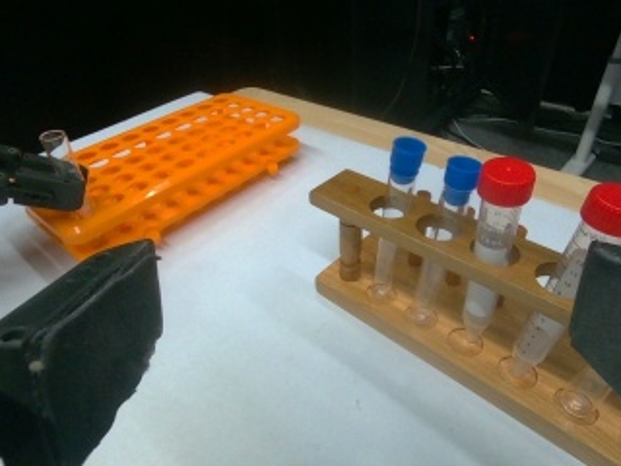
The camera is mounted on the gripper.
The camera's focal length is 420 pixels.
**How far is the wooden rack near (x=453, y=263) from where the picture was taken?
a: 0.196 m
b: 0.283 m**
a: 0.196 m

**Depth reading at the spot at pixel (x=418, y=430)?
a: 0.218 m
b: 0.414 m**
a: 0.218 m

**Need depth of the spot at pixel (x=550, y=338) from the camera.
a: 0.194 m
b: 0.106 m**
a: 0.194 m

**What depth does the camera see the orange rack near (x=193, y=146) at?
a: 0.210 m
b: 0.393 m**
b: 0.393 m

**How far from the wooden rack near (x=453, y=263) is the orange rack near (x=193, y=146)?
a: 0.280 m
b: 0.440 m**
a: 0.280 m

